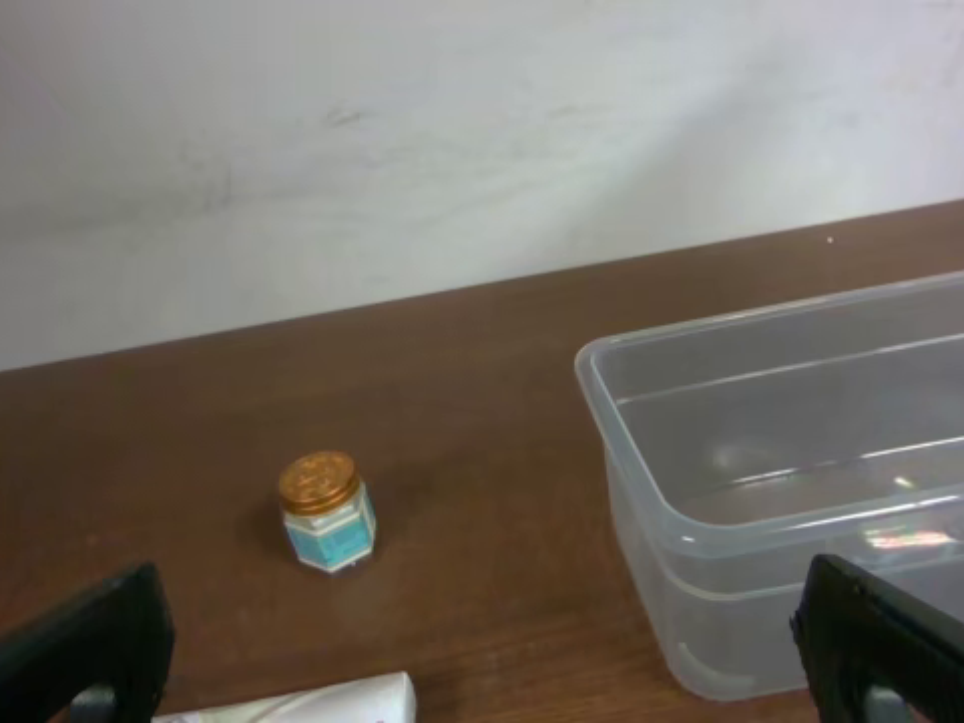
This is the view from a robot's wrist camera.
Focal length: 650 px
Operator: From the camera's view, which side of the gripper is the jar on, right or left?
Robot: Left
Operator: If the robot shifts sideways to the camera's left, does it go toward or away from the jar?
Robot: Toward
